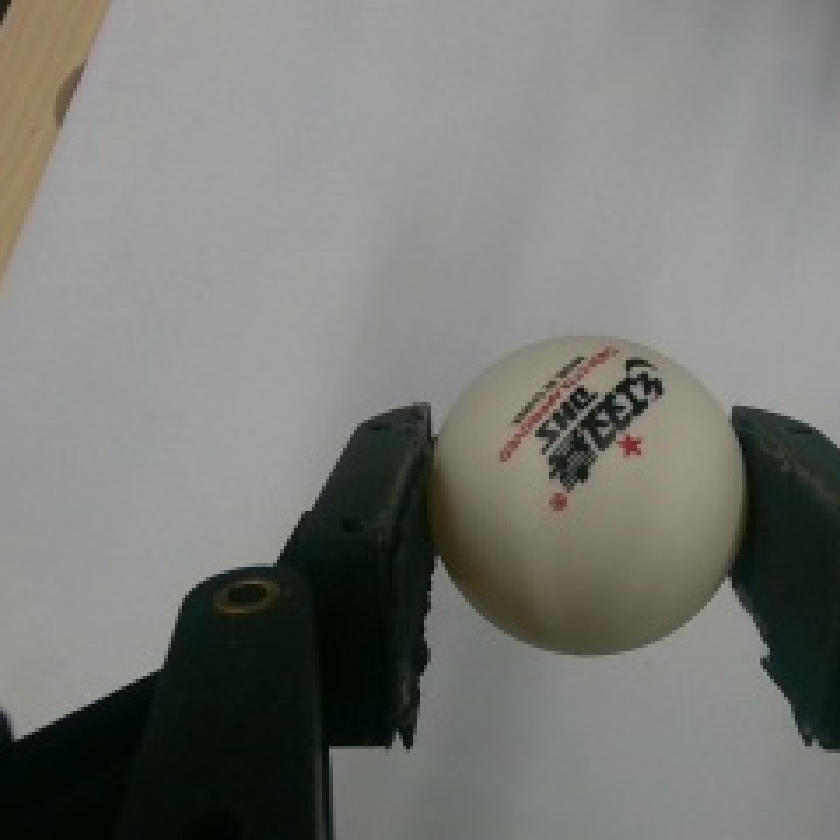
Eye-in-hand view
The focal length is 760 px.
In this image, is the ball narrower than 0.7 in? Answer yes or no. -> no
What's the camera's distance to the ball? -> 2.9 in
